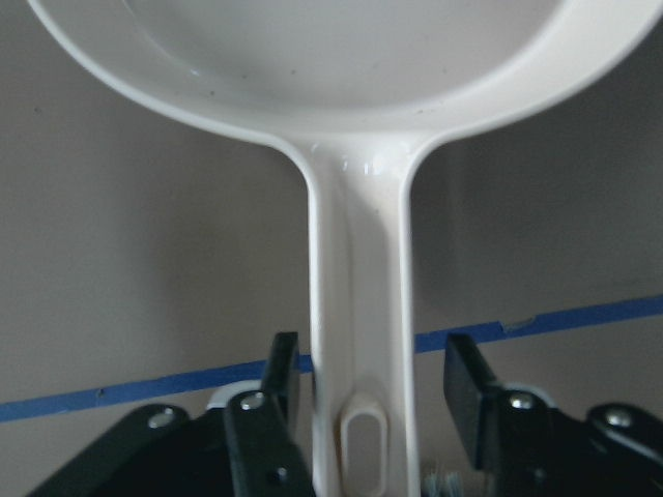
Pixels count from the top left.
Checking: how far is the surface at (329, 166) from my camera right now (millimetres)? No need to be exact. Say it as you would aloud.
one hundred fifty-two millimetres
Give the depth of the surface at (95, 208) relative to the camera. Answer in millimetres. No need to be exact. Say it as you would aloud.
two hundred seven millimetres
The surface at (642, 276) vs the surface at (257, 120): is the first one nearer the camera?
no
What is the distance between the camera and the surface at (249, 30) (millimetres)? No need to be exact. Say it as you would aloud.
one hundred ninety-five millimetres
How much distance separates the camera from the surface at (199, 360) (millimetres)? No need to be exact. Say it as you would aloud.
two hundred nineteen millimetres
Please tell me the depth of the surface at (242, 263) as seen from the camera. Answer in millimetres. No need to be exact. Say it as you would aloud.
two hundred thirteen millimetres
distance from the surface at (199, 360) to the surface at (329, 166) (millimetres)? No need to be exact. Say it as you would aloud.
one hundred nineteen millimetres
